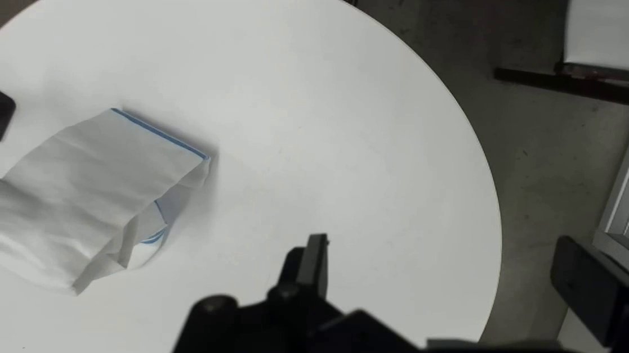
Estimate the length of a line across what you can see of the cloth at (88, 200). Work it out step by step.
Actual size ≈ 21.3 cm
Edge pixels: (21, 158), (160, 246)
Size in pixels = √((160 - 21)² + (246 - 158)²) = 165 px
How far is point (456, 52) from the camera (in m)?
1.22
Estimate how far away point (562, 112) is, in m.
1.27
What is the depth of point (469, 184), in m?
0.61
